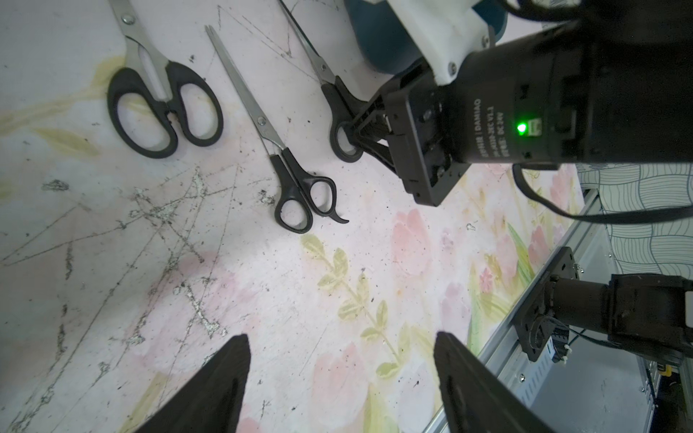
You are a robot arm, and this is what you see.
1. The black-handled steel scissors at column 131, row 80: still ahead of the fingertips after they advance 6 cm in the direction they face? Yes or no?
Yes.
2. Advance the TCP 40 cm along its approach direction: would it remain short of the dark scissors at column 345, row 105? Yes or no?
No.
3. Give the up/down error between the gripper's forward axis and the dark scissors at column 345, row 105, measured in the wrist camera view. Reply in plain English.
Moving 6.9 cm up aligns it.
4. In the wrist cam view, is the black-handled steel scissors at column 131, row 80 up or down from where the gripper points, and by how much? Reply in plain English.
Looks like 8.8 cm up.
5. If I wanted my jaws lined up with the dark scissors at column 345, row 105, how far would I slide sideways? Reply in plain English.
Best guess: 0.3 cm to the right.
6. gripper to the black-handled steel scissors at column 131, row 80: go left or go right? Reply in plain English.
Left!
